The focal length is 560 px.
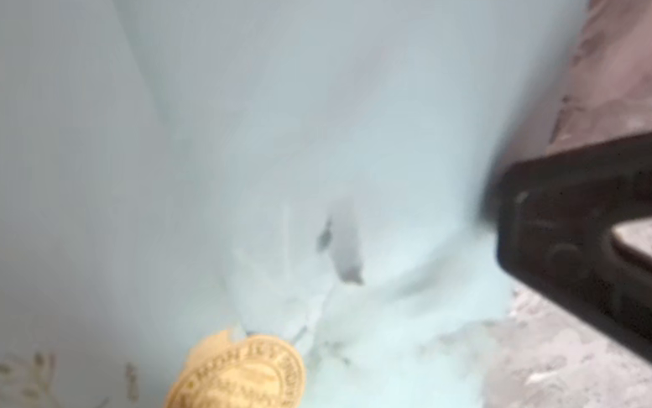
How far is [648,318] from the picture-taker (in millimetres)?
89

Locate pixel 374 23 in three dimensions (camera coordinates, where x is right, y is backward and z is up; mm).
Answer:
(6, -76, 23)

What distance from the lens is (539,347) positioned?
5.15 inches

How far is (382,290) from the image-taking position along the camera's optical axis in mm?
100

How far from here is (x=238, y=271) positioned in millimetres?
82

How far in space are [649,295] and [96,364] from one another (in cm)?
7.7

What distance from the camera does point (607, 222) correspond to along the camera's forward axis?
90 mm

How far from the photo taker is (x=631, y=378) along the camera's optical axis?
156 mm

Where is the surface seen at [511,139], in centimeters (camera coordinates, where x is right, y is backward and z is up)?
(2.9, -10.0, 1.0)

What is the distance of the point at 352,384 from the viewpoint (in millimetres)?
107

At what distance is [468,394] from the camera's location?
126 millimetres

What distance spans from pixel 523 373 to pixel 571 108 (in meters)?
0.056

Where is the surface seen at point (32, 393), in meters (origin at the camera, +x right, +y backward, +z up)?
(-0.041, -0.073, -0.025)

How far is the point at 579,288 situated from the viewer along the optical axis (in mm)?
93
